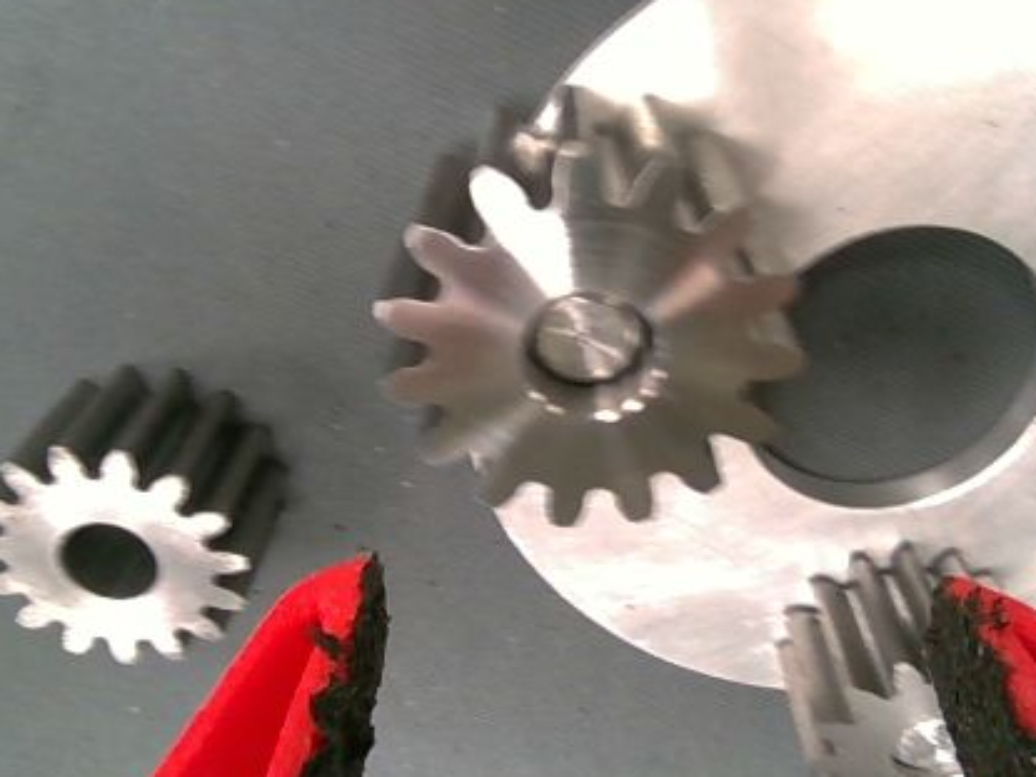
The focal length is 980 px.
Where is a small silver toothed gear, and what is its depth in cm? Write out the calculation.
Location: (136, 505)
Opposite edges: (43, 625), (236, 412)
Span in pixels = sqrt((236 - 43)**2 + (625 - 412)**2) = 287 px
Real span ~ 4.6 cm
Distance = focal length * real span / span in pixels = 980 * 4.6 / 287 = 15.7 cm
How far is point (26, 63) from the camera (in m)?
0.137
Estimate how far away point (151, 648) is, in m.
0.195
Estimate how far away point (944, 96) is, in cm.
13.4
